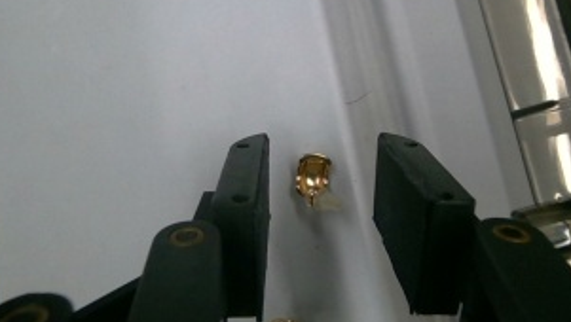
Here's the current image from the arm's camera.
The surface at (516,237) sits 0.06 meters from the camera.
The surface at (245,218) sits 0.07 meters from the camera.
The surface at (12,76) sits 0.12 meters from the camera.
